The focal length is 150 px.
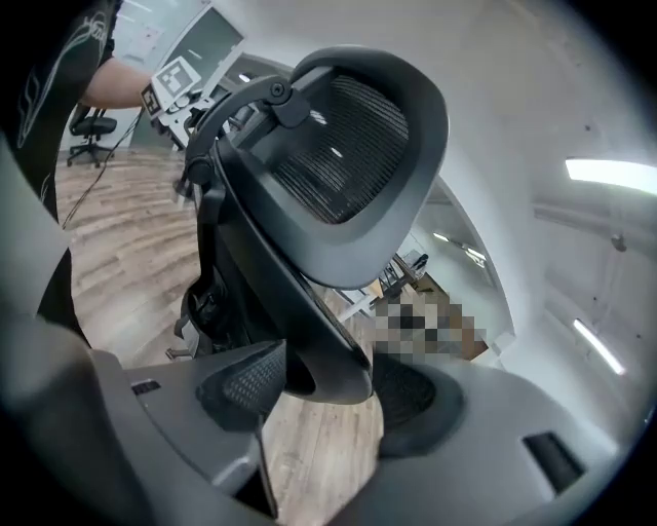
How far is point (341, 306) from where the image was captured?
2.169m

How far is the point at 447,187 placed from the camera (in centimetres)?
167.8

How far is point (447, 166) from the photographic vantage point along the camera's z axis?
1.554m

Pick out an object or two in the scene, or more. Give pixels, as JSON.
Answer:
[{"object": "headrest", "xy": [349, 135]}]
